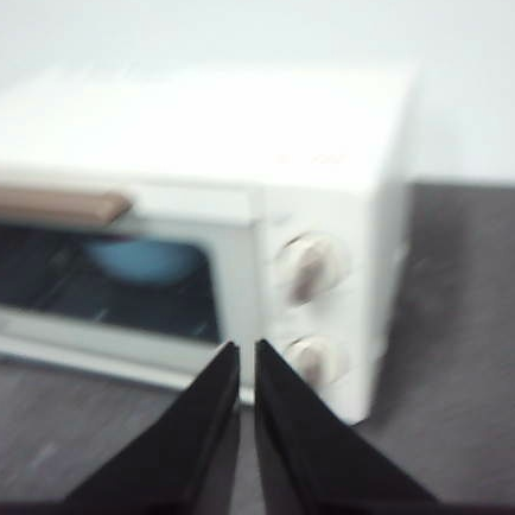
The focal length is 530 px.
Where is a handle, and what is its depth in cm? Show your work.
Location: (96, 209)
Edges: (32, 219), (34, 189)
Size in the image = sqrt((34 - 32)^2 + (219 - 189)^2) = 30 px
Real size ≈ 1.9 cm
Distance = focal length * real size / size in the image = 530 * 1.9 / 30 = 33.6 cm
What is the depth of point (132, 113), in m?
0.402
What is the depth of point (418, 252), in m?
0.565
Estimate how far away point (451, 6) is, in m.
0.590
